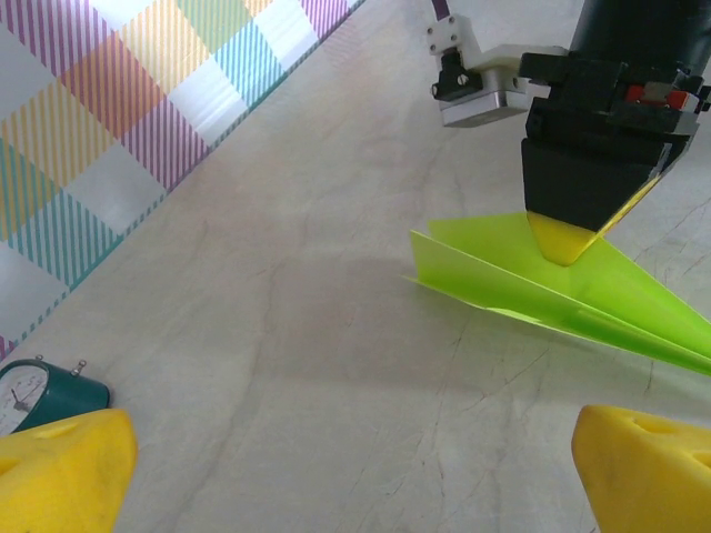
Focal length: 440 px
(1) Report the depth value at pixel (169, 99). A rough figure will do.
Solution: approximately 58 centimetres
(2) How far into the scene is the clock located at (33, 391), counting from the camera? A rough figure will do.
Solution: approximately 33 centimetres
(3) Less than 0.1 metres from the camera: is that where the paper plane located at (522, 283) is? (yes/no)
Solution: no
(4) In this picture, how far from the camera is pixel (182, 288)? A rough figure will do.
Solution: approximately 43 centimetres
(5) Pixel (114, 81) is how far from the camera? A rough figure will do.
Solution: approximately 53 centimetres
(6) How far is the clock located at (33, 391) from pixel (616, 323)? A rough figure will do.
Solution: approximately 40 centimetres
